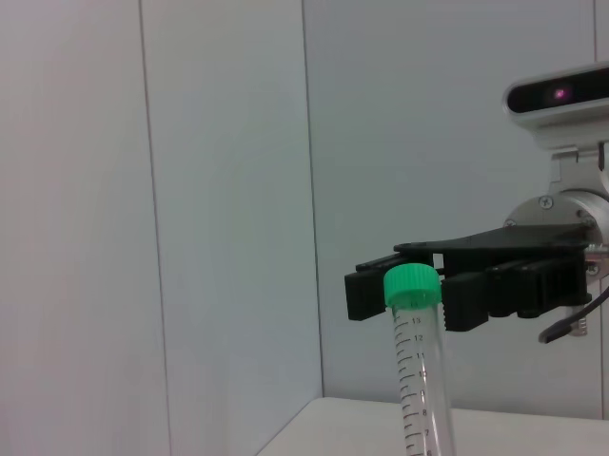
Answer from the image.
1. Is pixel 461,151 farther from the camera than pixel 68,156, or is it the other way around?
Pixel 461,151.
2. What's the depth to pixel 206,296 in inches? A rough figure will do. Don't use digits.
Twenty-three inches.
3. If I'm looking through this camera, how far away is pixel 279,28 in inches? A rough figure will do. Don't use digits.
Thirty inches.
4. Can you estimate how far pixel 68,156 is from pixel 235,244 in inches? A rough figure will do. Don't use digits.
Ten inches.
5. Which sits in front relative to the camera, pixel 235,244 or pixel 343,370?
Pixel 235,244.
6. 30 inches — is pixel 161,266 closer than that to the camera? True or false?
True.
